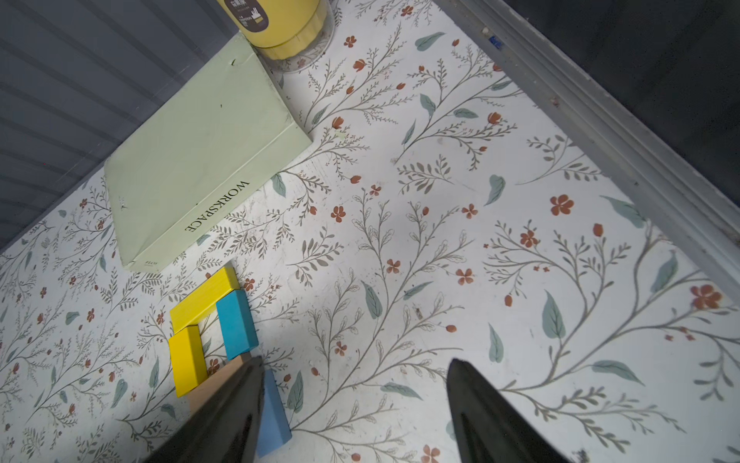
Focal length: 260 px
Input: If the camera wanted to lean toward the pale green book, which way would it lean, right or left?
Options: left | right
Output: left
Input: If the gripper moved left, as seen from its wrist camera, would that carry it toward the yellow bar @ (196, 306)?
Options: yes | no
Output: yes
